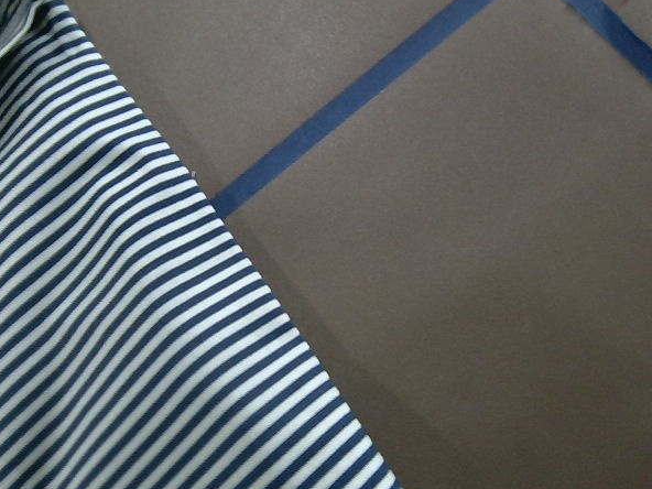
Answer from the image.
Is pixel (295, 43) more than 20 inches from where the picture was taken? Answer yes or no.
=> no
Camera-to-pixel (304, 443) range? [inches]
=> 6.2 inches
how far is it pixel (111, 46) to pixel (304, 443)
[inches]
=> 7.1 inches
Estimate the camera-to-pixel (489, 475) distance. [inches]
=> 6.6 inches
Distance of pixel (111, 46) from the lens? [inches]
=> 8.7 inches
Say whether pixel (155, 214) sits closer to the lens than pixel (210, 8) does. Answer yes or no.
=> yes
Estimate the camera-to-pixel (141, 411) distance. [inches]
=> 6.3 inches
